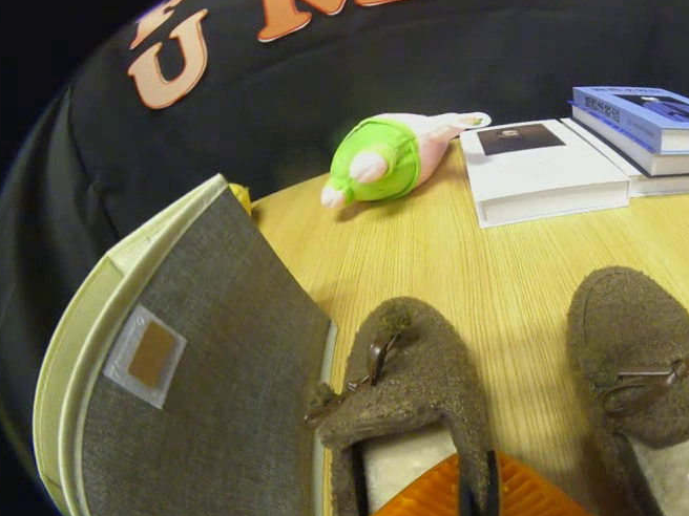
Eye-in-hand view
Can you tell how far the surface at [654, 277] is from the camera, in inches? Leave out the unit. 7.2
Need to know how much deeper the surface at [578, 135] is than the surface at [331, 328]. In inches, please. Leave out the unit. 3.7
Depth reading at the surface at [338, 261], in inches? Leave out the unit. 15.0
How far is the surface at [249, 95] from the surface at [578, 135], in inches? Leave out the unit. 24.9
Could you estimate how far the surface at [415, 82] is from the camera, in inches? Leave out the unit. 22.7
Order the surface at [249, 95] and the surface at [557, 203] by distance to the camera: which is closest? surface at [557, 203]
